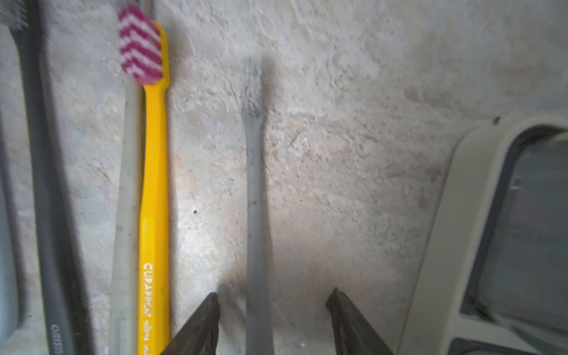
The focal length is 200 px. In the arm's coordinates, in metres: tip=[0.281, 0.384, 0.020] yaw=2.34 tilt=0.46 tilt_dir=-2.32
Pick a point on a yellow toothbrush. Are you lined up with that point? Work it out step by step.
Yellow toothbrush: pixel (152, 303)
Where the gripper would land: (276, 297)
Error right in the image ~ -0.057 m
Error up in the image ~ 0.002 m
Image right, in the arm's axes = (cos(yaw), sin(yaw)) = (cos(2.34), sin(2.34)) = (-0.696, 0.718)
Image up, in the arm's axes = (-sin(yaw), cos(yaw)) = (-0.718, -0.696)
Move = error right * image right + error up * image up = -0.057 * (-0.696, 0.718) + 0.002 * (-0.718, -0.696) = (0.038, -0.042) m
New position = tip + move = (0.281, 0.384) + (0.038, -0.042) = (0.319, 0.342) m
Length of the move = sqrt(0.038**2 + (-0.042)**2) = 0.057 m
Lined up (within 0.02 m)? 0.057 >= 0.02, so no
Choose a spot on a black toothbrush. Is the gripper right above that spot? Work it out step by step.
Black toothbrush: pixel (64, 307)
Where the gripper would land: (276, 297)
Error right in the image ~ -0.103 m
Error up in the image ~ -0.002 m
Image right, in the arm's axes = (cos(yaw), sin(yaw)) = (cos(2.34), sin(2.34)) = (-0.696, 0.718)
Image up, in the arm's axes = (-sin(yaw), cos(yaw)) = (-0.718, -0.696)
Move = error right * image right + error up * image up = -0.103 * (-0.696, 0.718) + (-0.002) * (-0.718, -0.696) = (0.073, -0.073) m
New position = tip + move = (0.281, 0.384) + (0.073, -0.073) = (0.354, 0.311) m
Length of the move = sqrt(0.073**2 + (-0.073)**2) = 0.103 m
Lined up (within 0.02 m)? 0.103 >= 0.02, so no
